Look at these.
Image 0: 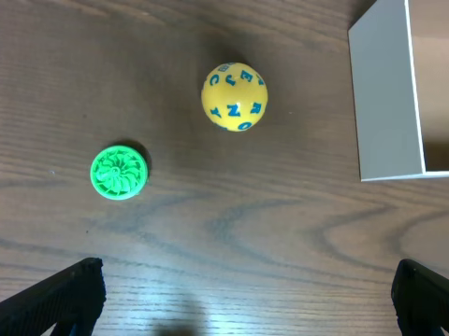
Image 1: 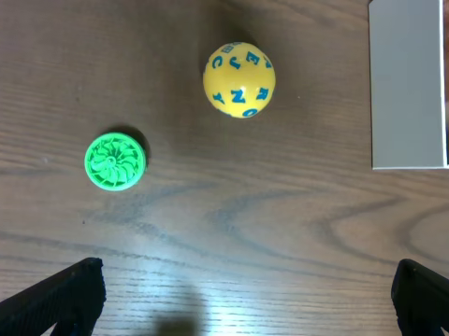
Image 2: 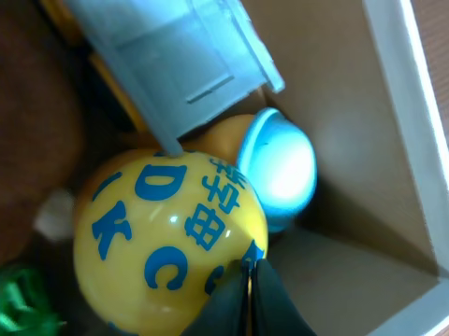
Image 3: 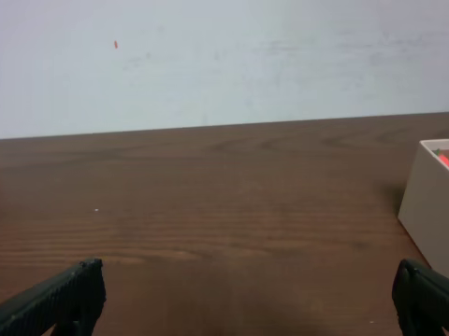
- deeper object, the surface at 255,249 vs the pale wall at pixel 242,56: the pale wall at pixel 242,56
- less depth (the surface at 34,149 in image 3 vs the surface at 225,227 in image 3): the surface at 225,227 in image 3
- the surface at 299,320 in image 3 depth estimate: 252 millimetres
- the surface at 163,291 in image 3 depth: 290 millimetres
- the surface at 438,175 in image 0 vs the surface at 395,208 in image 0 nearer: the surface at 438,175 in image 0
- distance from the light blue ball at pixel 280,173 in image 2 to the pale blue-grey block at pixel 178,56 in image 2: 69 millimetres
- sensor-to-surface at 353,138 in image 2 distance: 111 millimetres
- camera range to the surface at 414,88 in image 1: 248 millimetres
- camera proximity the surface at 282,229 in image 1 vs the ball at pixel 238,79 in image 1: the ball at pixel 238,79 in image 1
